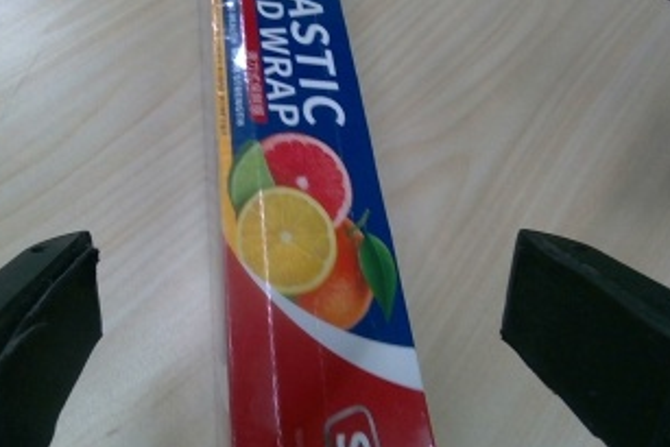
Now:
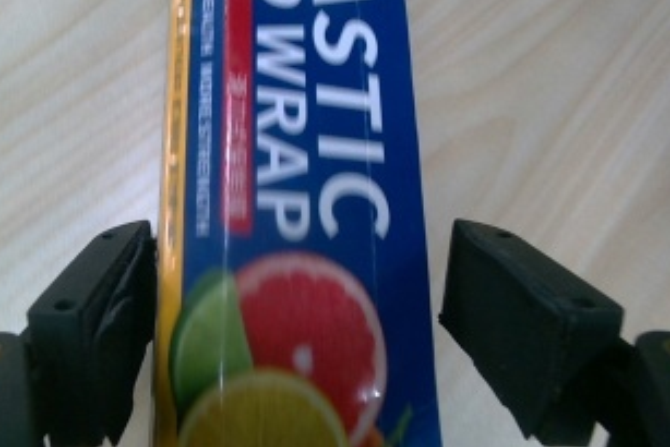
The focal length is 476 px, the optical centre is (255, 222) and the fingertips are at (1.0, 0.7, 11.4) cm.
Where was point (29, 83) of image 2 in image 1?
[122, 150]
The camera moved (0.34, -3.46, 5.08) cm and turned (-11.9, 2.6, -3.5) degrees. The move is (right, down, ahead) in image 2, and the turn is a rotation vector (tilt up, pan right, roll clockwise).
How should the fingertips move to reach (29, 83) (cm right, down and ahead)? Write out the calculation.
Same point in image 1: (122, 150)
Lens distortion: small
Corrected for the turn = (122, 150) rotated by (11.9, -2.6, 3.5) degrees = (98, 33)
Parallax in x = 98 - 29 = 69 px
Pixels from centre = 98 - 255 = -157 px
Depth = (focal length · move right - pixels from centre · move ahead) / parallax = (476 · 0.34 - (-157) · 5.08) / 69 = (161.84 - (-797.56)) / 69 = 959.4 / 69 = 13.9 cm
Right of the camera = (x - centre x) · depth / focal length = (29 - 255) · 13.9 / 476 = -6.6 cm
Down from the camera = (y - centre y) · depth / focal length = (83 - 222) · 13.9 / 476 = -4.1 cm
From the fingertips = (right, down, depth) - fingertips = (-6.6, -4.1, 13.9) - (1.0, 0.7, 11.4) = (-7.6, -4.8, 2.5) cm
Between the fingers? no
